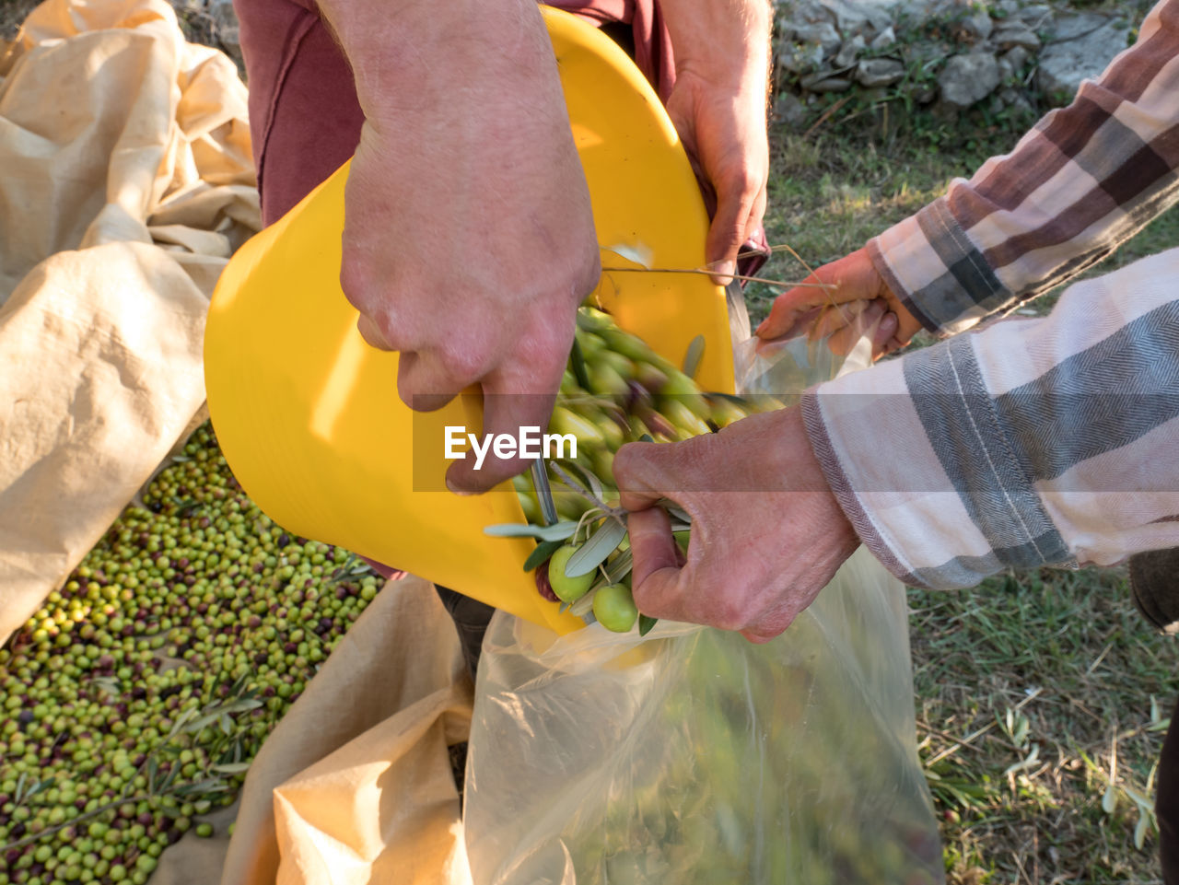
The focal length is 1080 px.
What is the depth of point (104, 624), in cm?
110.0
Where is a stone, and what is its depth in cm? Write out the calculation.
Position in the image: (1079, 52)
Opposite edges: (1039, 87), (1115, 20)
Size in pixels = sqrt((1115 - 1039)^2 + (87 - 20)^2) = 101 px
Actual size: about 18.4 cm
Depth = focal length * actual size / size in pixels = 1080 * 18.4 / 101 = 196.8 cm
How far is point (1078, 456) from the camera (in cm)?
47.9
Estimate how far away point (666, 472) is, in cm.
54.3
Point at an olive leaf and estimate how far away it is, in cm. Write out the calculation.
Position in the image: (533, 530)
Opposite edges: (484, 530), (576, 530)
Size in pixels = 576 - 484 = 92 px
Actual size: about 4.8 cm
Depth = focal length * actual size / size in pixels = 1080 * 4.8 / 92 = 56.3 cm
